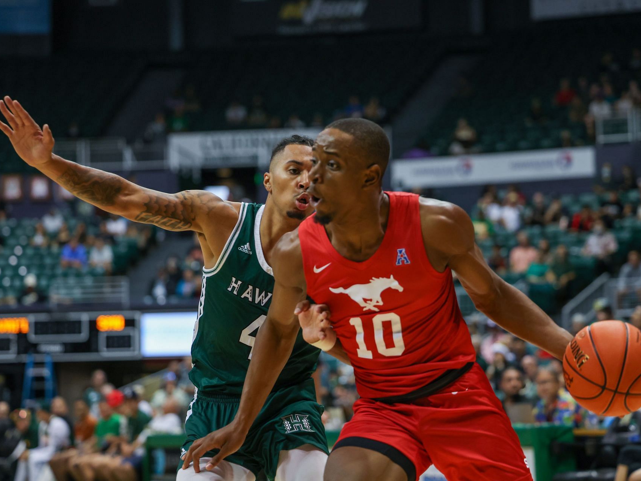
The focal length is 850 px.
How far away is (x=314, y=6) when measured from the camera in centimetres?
2647

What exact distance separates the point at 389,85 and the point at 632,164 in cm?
872

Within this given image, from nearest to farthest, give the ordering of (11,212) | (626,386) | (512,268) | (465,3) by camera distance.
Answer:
(626,386), (512,268), (11,212), (465,3)

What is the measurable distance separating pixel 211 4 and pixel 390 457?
26.2 m

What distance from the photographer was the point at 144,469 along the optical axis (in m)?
9.53

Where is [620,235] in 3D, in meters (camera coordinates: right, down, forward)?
(5.27, -0.09, 14.85)

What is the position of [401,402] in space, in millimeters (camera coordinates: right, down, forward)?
(323, 647, 3399)

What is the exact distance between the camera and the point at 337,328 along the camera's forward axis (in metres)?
3.41

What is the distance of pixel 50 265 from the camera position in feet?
60.4

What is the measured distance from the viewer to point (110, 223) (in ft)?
66.2

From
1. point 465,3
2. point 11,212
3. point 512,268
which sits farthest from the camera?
point 465,3

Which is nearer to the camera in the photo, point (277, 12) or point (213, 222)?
point (213, 222)

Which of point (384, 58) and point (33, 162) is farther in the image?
point (384, 58)

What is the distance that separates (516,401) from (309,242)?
247 inches

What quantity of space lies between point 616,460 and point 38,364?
11.9 m

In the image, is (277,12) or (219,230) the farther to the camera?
(277,12)

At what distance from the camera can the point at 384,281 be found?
10.7ft

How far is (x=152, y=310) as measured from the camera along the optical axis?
15.6 metres

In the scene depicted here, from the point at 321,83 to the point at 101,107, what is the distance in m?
6.57

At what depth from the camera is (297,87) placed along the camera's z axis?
2485 cm

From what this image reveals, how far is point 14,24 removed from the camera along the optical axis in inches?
1040

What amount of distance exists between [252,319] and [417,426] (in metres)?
1.02

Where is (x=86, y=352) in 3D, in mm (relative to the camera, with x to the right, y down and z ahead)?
(-4281, 2048, 15586)
